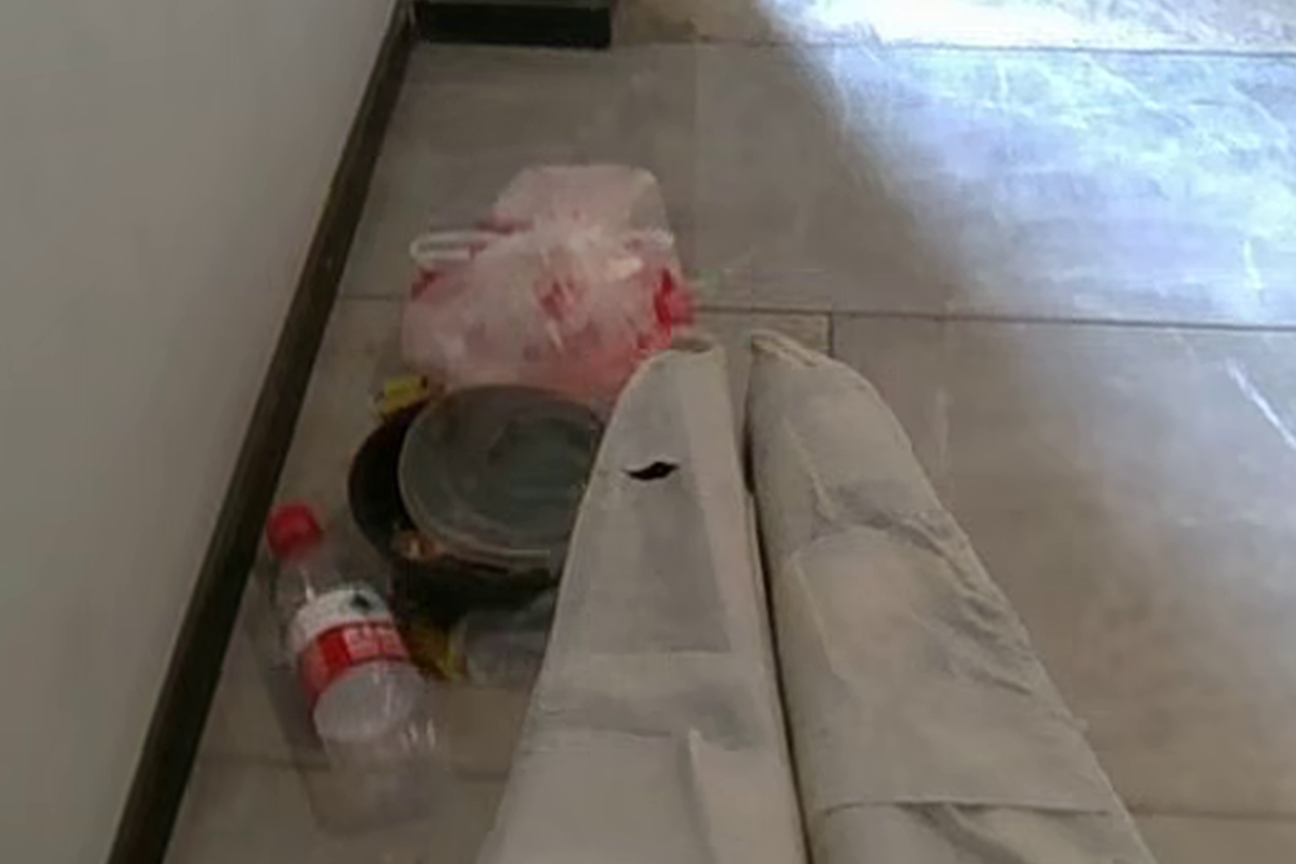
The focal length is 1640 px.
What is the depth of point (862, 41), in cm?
144.9
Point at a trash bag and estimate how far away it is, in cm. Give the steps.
Pixel: (551, 290)
Endpoints: (415, 261), (691, 297)
Size in the image = sqrt((691 - 415)^2 + (297 - 261)^2) = 278 px
Real size: about 18.6 cm
Depth = focal length * real size / size in the image = 1640 * 18.6 / 278 = 109.7 cm
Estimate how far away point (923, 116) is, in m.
1.36
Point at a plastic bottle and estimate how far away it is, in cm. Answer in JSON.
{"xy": [340, 634], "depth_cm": 90.4}
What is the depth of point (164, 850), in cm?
88.4
